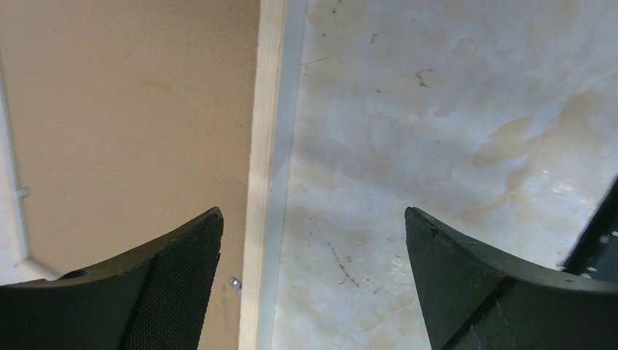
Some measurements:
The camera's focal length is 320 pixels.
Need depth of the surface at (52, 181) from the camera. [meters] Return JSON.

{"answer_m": 0.318}

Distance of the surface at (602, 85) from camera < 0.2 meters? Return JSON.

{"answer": true}

